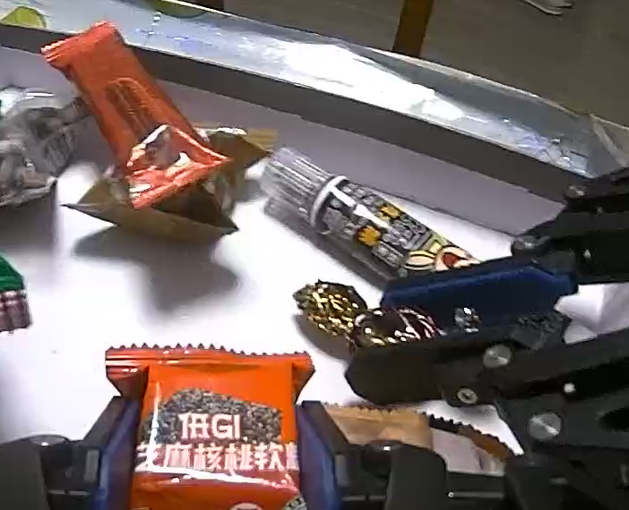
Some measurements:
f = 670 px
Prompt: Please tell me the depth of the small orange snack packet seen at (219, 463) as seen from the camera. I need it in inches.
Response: Approximately 5.3 inches.

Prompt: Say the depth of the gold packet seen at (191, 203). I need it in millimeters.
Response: Approximately 212 millimeters.

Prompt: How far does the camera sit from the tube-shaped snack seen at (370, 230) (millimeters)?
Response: Approximately 222 millimeters.

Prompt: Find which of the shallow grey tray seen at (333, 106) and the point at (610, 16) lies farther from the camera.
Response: The point at (610, 16).

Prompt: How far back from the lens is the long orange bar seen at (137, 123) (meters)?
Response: Approximately 0.210 meters.

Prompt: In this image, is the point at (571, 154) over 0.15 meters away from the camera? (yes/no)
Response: Yes.

